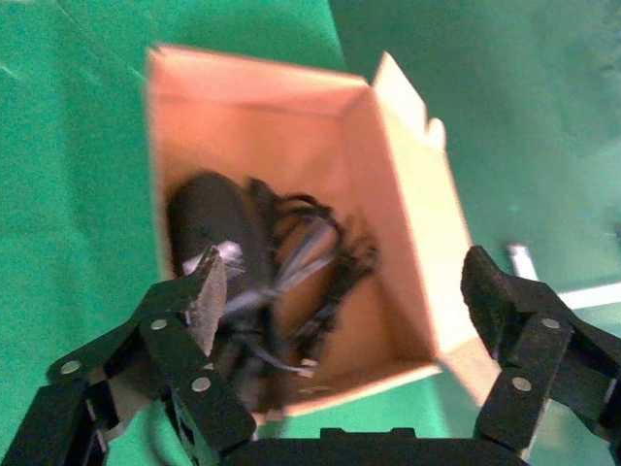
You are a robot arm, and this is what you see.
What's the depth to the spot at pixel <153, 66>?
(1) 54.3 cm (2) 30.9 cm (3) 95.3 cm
(2) 30.9 cm
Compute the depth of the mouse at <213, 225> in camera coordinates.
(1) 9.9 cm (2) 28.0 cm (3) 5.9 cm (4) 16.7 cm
(2) 28.0 cm
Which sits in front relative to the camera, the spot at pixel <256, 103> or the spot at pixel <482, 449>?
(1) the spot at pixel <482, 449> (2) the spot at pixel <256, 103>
(1) the spot at pixel <482, 449>
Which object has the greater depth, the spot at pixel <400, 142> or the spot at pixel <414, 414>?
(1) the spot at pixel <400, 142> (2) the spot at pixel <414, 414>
(1) the spot at pixel <400, 142>
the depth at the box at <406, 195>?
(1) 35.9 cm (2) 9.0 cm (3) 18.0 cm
(1) 35.9 cm
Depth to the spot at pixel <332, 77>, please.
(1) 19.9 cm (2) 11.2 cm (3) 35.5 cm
(3) 35.5 cm
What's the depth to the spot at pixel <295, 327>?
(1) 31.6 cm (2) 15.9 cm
(1) 31.6 cm
